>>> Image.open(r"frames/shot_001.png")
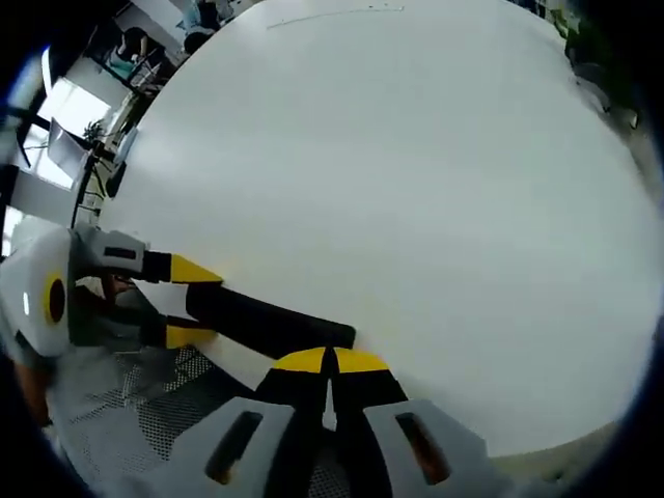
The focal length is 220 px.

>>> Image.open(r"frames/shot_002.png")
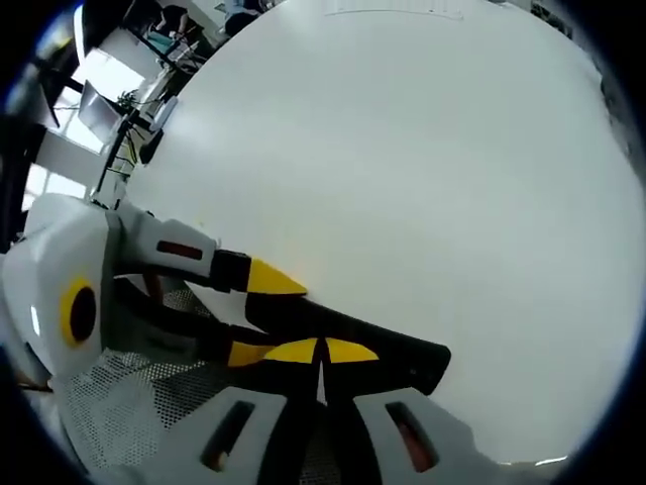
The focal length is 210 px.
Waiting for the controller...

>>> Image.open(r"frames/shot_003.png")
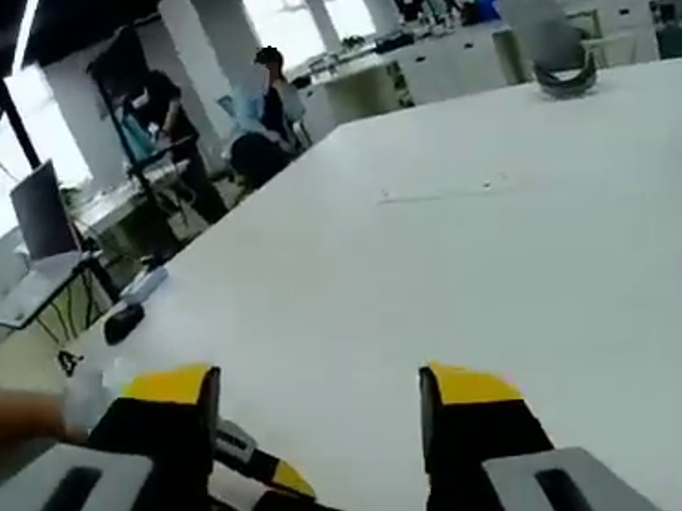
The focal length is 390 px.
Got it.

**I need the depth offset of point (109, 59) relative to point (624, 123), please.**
108.8 cm

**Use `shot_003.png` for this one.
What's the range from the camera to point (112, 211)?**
202.6 cm

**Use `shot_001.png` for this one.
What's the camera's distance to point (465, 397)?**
10.3 cm

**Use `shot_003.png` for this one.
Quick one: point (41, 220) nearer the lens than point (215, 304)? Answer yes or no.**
No

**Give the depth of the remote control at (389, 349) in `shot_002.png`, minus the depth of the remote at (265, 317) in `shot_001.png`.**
-3.2 cm

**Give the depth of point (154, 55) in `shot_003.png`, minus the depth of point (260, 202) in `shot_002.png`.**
390.1 cm

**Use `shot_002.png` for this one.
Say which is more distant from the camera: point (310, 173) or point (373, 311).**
Point (310, 173)

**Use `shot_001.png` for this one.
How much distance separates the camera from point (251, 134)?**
19.7 cm

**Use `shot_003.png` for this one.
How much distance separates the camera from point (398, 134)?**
101.1 cm

